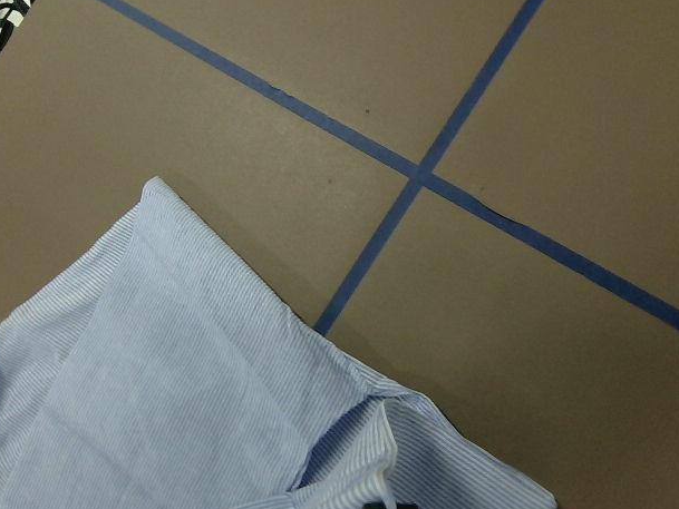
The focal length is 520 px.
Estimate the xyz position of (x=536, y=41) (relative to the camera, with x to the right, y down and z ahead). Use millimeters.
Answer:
(126, -136, 327)

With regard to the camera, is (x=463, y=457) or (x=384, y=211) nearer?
(x=463, y=457)

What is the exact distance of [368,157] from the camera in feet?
1.133

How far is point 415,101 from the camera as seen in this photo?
1.127ft

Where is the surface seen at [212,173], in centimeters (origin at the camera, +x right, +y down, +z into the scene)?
(-9.3, -6.0, 37.9)

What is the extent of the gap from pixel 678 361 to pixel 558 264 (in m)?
0.078

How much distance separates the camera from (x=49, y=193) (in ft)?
1.383

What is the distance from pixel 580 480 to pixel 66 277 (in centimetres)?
37.4

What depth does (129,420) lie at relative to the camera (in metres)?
0.354

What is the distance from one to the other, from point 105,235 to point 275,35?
0.198 m

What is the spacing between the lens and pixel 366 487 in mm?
202

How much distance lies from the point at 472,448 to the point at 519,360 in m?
0.056

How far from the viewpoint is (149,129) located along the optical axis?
40.4 cm

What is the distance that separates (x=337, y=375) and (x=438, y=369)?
61 mm

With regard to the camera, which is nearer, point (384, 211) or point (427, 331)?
point (427, 331)

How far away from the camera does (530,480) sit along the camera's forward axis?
277mm

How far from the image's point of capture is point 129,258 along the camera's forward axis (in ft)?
1.249

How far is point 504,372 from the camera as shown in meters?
0.293

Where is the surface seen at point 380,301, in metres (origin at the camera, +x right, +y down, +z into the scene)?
(0.026, 0.029, 0.322)

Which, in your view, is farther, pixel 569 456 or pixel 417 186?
pixel 417 186

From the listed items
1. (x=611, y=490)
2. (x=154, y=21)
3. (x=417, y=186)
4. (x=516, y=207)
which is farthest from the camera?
(x=154, y=21)

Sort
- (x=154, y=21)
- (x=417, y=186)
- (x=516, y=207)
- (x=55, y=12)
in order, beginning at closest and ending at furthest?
1. (x=516, y=207)
2. (x=417, y=186)
3. (x=154, y=21)
4. (x=55, y=12)

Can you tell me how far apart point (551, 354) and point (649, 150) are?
0.429ft
